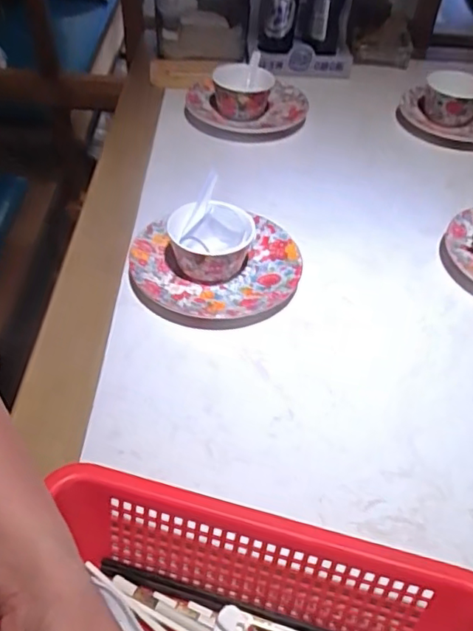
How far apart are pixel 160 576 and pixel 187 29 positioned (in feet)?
3.702

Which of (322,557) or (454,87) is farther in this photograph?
(454,87)

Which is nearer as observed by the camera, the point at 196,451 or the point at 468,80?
the point at 196,451

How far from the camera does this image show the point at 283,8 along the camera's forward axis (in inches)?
46.01

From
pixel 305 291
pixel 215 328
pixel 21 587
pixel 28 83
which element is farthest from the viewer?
pixel 28 83

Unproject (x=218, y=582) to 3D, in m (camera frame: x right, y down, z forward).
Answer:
(-0.014, 0.208, 0.426)

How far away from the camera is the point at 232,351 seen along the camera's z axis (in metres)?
0.642

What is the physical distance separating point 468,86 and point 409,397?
631mm

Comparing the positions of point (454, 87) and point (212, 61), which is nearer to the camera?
point (454, 87)

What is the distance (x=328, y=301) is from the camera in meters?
0.728

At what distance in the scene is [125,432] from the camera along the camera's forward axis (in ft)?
1.838

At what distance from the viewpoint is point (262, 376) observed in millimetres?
623

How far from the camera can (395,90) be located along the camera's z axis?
45.90 inches

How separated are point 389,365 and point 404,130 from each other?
58.4 centimetres

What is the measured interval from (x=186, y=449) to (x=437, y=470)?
24.3cm

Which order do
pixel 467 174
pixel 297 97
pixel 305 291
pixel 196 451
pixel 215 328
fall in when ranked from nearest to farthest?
pixel 196 451 < pixel 215 328 < pixel 305 291 < pixel 467 174 < pixel 297 97

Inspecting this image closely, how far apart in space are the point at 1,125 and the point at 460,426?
1420mm

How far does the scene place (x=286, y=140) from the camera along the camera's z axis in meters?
1.010

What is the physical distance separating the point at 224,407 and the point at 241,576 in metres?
0.195

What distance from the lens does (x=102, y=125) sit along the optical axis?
2.659m

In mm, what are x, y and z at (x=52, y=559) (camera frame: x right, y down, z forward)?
(-97, 128, 286)

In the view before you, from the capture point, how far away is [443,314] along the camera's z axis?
0.712 meters

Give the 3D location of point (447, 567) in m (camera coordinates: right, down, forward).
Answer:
(0.142, 0.170, 0.376)
